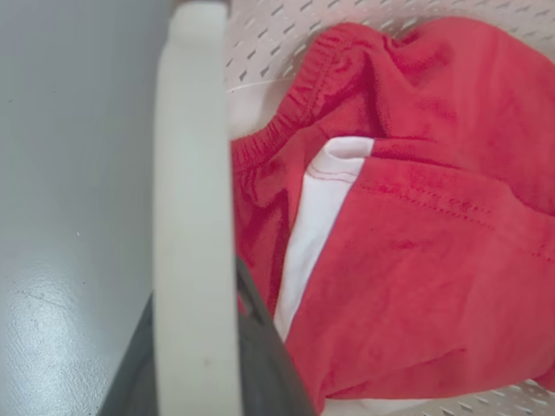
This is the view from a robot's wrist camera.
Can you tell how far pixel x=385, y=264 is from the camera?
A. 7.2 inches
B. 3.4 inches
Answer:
A.
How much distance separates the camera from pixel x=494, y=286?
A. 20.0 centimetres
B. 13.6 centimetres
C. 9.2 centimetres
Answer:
A.
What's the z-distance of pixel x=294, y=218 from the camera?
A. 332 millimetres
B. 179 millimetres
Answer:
B.
